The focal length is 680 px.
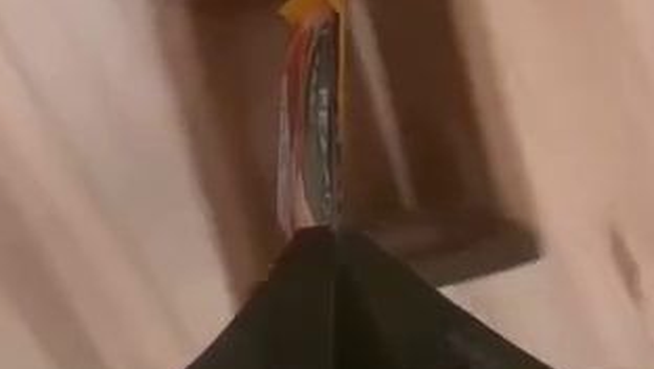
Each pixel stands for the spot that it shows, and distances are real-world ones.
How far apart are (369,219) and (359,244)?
4.48 inches

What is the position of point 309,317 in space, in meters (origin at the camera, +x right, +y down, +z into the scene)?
(-0.002, 0.014, 0.075)

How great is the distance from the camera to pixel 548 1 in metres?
0.21

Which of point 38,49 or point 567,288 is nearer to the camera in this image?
point 38,49

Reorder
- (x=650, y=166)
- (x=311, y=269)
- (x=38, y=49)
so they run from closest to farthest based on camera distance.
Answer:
(x=311, y=269) < (x=38, y=49) < (x=650, y=166)

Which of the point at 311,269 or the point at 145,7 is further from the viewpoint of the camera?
the point at 145,7

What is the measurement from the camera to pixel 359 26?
0.20m

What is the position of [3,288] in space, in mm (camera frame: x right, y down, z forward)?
(-106, 34, 215)

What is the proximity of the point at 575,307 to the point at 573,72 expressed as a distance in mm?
76

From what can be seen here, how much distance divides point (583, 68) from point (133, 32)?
142 millimetres

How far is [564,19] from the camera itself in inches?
8.50

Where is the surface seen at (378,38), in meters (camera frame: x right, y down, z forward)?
(0.015, -0.044, 0.205)

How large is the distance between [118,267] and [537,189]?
5.38 inches

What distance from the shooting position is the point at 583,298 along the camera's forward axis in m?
0.23

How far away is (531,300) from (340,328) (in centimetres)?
16.0

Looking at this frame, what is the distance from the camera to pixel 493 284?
0.23 metres

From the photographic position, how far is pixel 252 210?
216mm

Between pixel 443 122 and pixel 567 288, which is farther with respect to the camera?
pixel 567 288

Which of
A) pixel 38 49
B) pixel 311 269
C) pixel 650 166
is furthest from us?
pixel 650 166

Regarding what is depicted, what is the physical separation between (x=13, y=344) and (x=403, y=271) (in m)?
0.18

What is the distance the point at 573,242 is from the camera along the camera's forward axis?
0.745 feet

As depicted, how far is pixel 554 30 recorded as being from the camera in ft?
0.71

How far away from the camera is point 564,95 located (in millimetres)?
220
